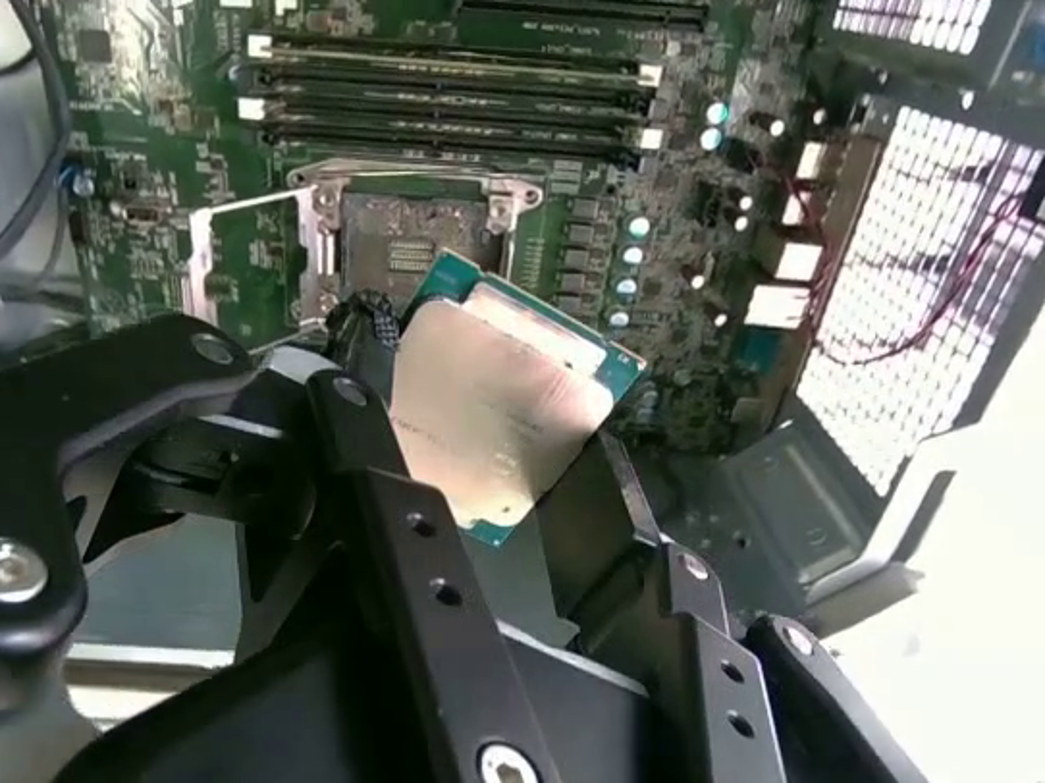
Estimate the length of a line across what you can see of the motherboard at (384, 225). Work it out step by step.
True size ≈ 28.6 cm
Endpoints: (70, 225), (766, 225)
Size in pixels = 766 - 70 = 696 px
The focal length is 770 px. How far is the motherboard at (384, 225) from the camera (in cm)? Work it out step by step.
Depth = focal length · true size / size in pixels = 770 · 28.6 / 696 = 31.6 cm
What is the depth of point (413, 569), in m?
0.081
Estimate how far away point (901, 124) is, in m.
0.256
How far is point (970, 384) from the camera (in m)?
0.203
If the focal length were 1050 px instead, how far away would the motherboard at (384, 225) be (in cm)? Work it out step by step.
Depth = focal length · true size / size in pixels = 1050 · 28.6 / 696 = 43.1 cm
